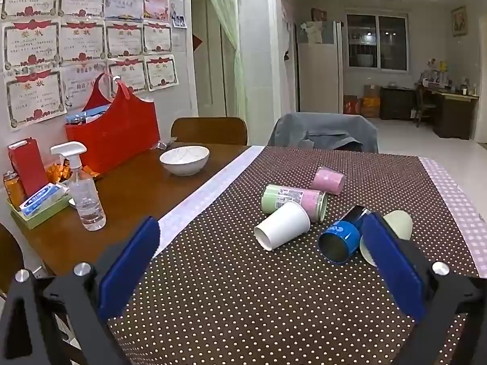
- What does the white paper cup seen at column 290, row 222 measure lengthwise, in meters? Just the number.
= 0.11
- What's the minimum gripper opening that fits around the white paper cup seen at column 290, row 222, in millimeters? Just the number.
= 60
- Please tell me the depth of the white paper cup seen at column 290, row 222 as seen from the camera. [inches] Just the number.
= 17
